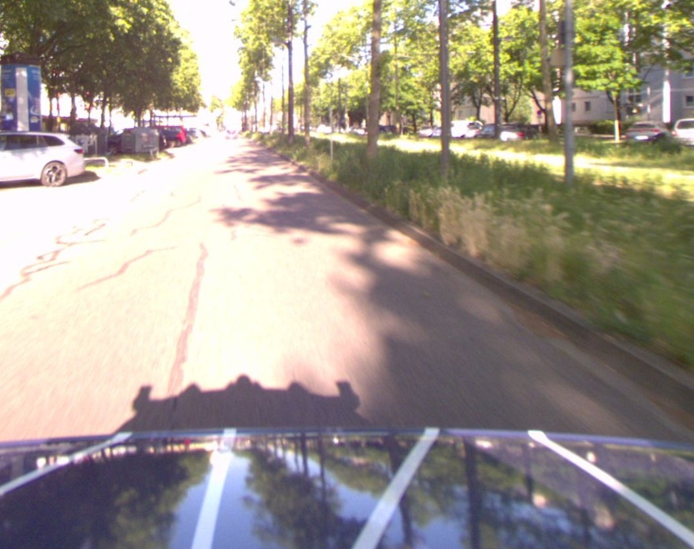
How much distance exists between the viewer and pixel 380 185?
1145cm

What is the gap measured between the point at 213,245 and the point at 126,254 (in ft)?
3.92

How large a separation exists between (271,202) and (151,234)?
3.90 m

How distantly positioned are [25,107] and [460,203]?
17.0 metres

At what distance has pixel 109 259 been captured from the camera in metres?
7.44

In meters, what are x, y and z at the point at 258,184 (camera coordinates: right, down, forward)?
(-2.53, -2.43, 16.43)

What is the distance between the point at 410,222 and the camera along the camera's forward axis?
8.66 metres

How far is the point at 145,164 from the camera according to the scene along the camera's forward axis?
24464 millimetres

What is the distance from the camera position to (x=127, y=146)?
97.2ft

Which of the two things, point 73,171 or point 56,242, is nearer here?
point 56,242

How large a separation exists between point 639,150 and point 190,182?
595 inches

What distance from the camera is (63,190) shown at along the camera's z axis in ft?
48.0

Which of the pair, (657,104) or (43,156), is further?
(657,104)

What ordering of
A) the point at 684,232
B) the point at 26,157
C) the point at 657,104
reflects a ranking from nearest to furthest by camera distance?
the point at 684,232, the point at 26,157, the point at 657,104

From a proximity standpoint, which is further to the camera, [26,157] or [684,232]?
[26,157]

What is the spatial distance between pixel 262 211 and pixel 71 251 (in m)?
4.19

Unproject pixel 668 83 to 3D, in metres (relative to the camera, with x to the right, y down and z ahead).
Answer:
(29.28, -18.05, 60.09)

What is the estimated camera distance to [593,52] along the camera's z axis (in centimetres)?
3962

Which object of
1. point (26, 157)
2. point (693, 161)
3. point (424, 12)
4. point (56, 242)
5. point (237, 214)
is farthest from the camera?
point (424, 12)

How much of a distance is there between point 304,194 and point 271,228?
4734 mm

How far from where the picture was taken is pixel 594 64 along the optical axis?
131 ft

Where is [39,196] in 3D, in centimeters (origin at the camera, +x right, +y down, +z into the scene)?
(-732, -165, 1307)

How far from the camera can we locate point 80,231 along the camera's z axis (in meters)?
9.34
